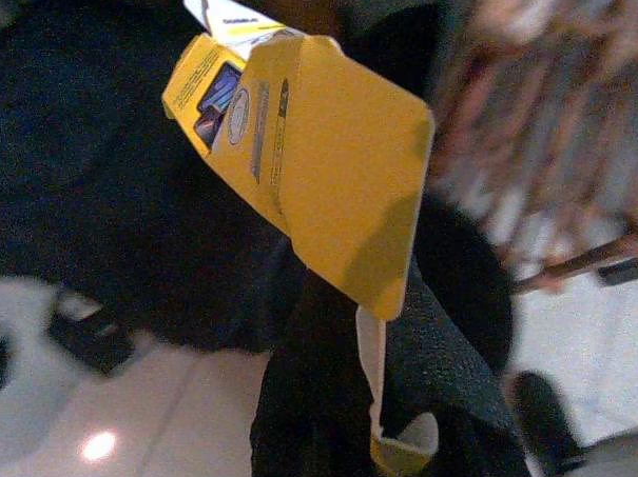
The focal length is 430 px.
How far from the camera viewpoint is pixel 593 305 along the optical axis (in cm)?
64.6

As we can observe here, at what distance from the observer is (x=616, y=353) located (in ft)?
2.059

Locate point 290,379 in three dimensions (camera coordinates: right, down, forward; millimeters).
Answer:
(-4, 21, 63)

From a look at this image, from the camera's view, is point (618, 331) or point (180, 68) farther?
point (618, 331)

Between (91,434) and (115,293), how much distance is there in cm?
32.0

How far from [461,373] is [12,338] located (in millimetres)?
796

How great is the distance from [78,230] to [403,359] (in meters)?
0.492

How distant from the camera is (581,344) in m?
0.632

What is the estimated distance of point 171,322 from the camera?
0.439 metres

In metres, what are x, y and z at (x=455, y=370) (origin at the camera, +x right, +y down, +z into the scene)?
(0.019, 0.019, 0.061)

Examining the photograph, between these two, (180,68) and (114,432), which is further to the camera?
(114,432)

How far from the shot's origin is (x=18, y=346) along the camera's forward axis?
2.189 feet

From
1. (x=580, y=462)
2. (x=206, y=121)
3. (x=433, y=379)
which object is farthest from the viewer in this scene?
(x=580, y=462)

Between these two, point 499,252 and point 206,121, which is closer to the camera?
point 206,121

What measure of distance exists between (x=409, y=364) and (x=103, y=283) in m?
0.467

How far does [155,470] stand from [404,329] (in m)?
0.693

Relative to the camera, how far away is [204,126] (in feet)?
0.518

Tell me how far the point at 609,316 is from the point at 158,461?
0.705 m

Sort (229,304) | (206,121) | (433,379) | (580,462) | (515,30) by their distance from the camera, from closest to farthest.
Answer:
(433,379)
(206,121)
(515,30)
(229,304)
(580,462)

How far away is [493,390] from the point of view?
6.1 cm

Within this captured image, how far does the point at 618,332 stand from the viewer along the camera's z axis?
635mm

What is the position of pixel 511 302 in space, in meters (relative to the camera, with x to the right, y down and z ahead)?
(0.202, 0.067, 0.446)

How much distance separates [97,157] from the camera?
490 mm
